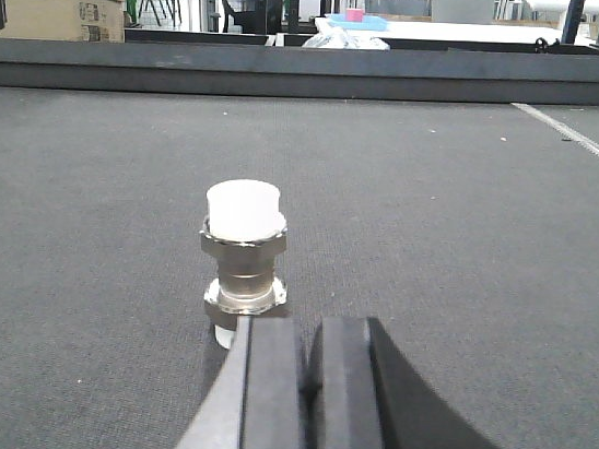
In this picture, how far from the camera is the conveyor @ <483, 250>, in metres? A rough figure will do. About 0.44 metres from the camera.
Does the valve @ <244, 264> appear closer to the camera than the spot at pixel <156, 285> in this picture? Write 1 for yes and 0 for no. 1
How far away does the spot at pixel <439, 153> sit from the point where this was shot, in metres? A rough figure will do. I'd estimate 0.67 metres.
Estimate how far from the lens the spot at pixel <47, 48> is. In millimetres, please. I'd say 862 millimetres.
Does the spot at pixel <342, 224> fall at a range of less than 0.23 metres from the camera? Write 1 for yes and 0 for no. 0
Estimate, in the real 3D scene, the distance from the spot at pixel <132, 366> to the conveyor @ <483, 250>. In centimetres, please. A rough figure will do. Roughly 29 centimetres.
